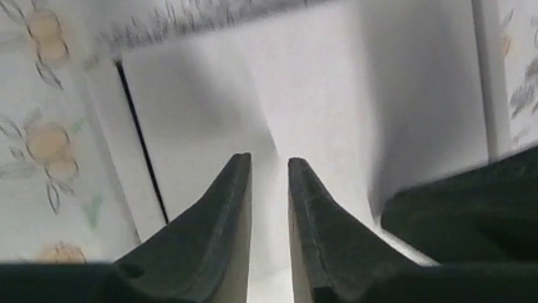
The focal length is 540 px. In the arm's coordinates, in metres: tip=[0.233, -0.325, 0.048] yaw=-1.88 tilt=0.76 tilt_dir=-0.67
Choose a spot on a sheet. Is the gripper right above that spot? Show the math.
Sheet: pixel (346, 62)
Spot straight below the gripper: (251, 147)
Error right in the picture ≈ 0.031 m
Error up in the picture ≈ 0.027 m
Picture right, in the arm's axes = (cos(yaw), sin(yaw)) = (cos(-1.88), sin(-1.88)) = (-0.304, -0.953)
Picture up, in the arm's axes = (-sin(yaw), cos(yaw)) = (0.953, -0.304)
Move = error right × picture right + error up × picture up = 0.031 × (-0.304, -0.953) + 0.027 × (0.953, -0.304) = (0.016, -0.038) m
New position = tip + move = (0.233, -0.325) + (0.016, -0.038) = (0.249, -0.363) m
Length of the move = √(0.016² + (-0.038)²) = 0.041 m
Lined up (within 0.02 m)? 0.041 ≥ 0.02, so no
